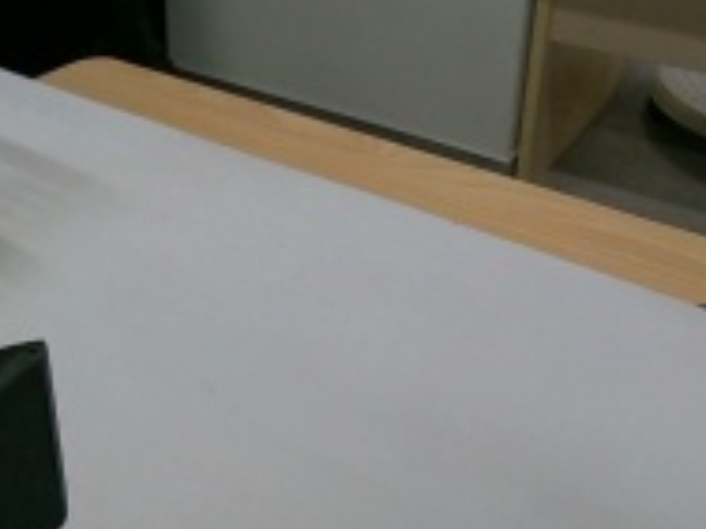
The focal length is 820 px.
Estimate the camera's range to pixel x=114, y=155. The depth of pixel x=114, y=155 is 52.2 centimeters.
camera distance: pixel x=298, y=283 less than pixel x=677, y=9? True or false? True.
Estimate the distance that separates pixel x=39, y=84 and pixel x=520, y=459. The direct distance between pixel x=39, y=84 and pixel x=520, y=459 works out to 46.8 centimeters.
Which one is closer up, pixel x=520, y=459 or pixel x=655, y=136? Measured from the camera, the closer of pixel x=520, y=459 and pixel x=655, y=136 is pixel x=520, y=459.
